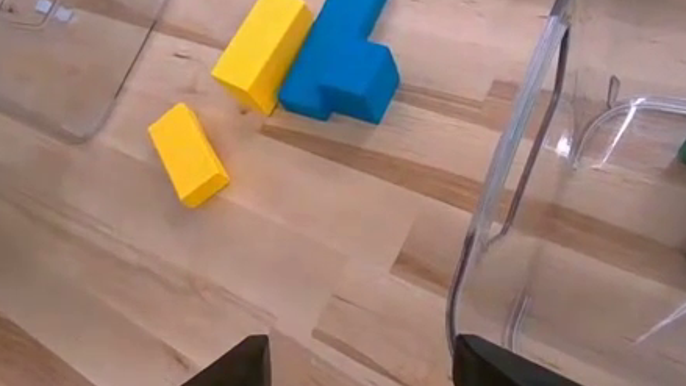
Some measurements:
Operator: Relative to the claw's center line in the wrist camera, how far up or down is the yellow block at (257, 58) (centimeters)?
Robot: 6.6 centimeters up.
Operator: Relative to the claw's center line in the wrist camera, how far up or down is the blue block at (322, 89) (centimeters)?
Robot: 5.0 centimeters up.
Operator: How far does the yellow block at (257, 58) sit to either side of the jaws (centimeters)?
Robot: Something like 4.7 centimeters left.
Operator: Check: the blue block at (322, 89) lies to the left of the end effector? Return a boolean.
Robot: true
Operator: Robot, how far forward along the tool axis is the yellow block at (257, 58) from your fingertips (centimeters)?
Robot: Still 20.8 centimeters.
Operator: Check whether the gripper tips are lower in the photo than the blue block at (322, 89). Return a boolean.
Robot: True.
